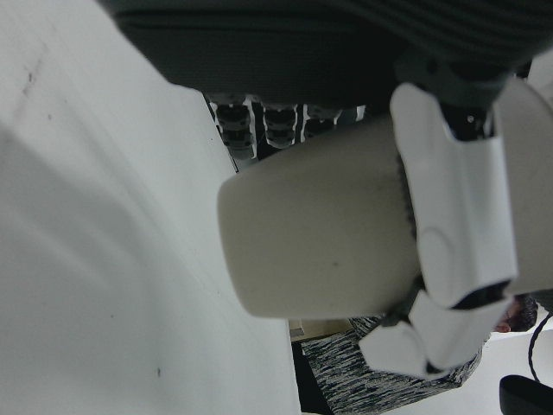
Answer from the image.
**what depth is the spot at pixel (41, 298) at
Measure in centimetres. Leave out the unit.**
22.1

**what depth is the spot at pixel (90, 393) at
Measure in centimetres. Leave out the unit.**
24.4

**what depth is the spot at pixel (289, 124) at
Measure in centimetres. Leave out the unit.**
16.8

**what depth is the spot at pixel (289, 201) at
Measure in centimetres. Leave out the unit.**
11.2

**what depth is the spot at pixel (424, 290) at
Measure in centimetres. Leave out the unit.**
9.1

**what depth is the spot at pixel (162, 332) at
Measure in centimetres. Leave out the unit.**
36.5

